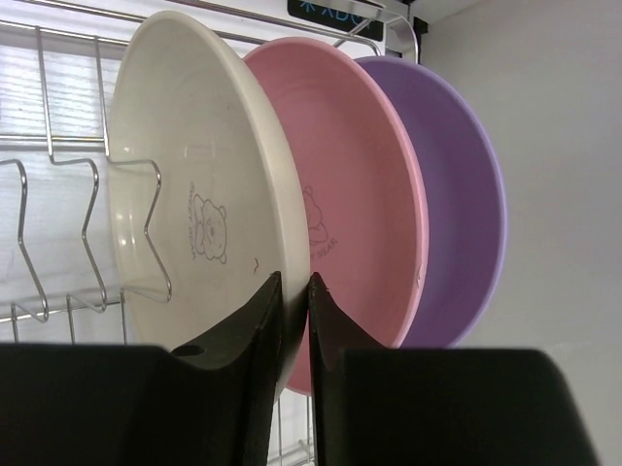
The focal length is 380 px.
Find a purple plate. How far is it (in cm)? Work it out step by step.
Position in the image: (463, 182)
Endpoints: (421, 66), (463, 336)
Apparent size = √((463 - 421)² + (336 - 66)²) = 273 px
Actual size ≈ 14.4 cm
Distance = focal length · actual size / apparent size = 380 · 14.4 / 273 = 20.0 cm
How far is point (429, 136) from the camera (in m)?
0.208
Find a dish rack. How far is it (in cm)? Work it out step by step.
Position in the image: (74, 150)
Endpoints: (87, 34), (87, 310)
Apparent size = 310 - 34 = 276 px
Actual size ≈ 18.8 cm
Distance = focal length · actual size / apparent size = 380 · 18.8 / 276 = 25.9 cm
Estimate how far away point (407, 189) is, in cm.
15.4
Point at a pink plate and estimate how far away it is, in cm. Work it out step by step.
Position in the image: (360, 174)
Endpoints: (308, 39), (404, 338)
Apparent size = √((404 - 308)² + (338 - 39)²) = 314 px
Actual size ≈ 14.4 cm
Distance = focal length · actual size / apparent size = 380 · 14.4 / 314 = 17.4 cm
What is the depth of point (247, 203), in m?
0.156
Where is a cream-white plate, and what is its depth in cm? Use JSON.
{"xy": [192, 112], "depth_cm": 17.7}
